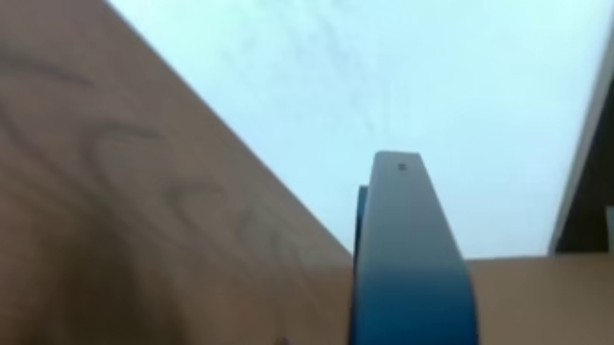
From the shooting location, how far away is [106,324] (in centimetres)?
40.2

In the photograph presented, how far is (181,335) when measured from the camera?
1.610 ft

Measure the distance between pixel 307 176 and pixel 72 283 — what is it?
39.2 centimetres

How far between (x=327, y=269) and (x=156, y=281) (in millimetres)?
488

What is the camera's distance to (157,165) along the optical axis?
1.579 ft

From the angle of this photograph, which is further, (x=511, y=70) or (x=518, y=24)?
(x=511, y=70)

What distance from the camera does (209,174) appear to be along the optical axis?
56.8cm

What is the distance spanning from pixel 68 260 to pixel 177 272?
5.05 inches

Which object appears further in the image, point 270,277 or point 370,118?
point 270,277

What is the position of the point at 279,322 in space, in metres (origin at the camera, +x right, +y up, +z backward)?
(-0.032, -0.182, -0.700)

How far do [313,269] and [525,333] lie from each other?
41.6cm

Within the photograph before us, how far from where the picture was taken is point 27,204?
34.9 cm

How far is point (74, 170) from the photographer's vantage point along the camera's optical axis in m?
0.388

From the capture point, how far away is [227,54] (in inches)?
19.51

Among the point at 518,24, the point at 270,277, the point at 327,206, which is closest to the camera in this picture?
the point at 518,24

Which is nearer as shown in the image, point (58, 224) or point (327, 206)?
point (58, 224)

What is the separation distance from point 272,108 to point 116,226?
207 mm

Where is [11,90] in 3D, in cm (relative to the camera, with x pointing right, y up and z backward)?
(-16.0, 4.4, -34.8)

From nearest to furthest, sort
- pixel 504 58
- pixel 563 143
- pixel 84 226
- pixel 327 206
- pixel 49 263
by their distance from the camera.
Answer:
pixel 49 263
pixel 84 226
pixel 504 58
pixel 563 143
pixel 327 206

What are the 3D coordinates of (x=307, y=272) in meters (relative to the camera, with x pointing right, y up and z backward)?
(0.003, -0.142, -0.821)

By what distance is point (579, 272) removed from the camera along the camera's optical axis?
969 mm

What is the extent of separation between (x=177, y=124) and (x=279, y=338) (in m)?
0.308

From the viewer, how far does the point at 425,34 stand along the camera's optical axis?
44.9 cm
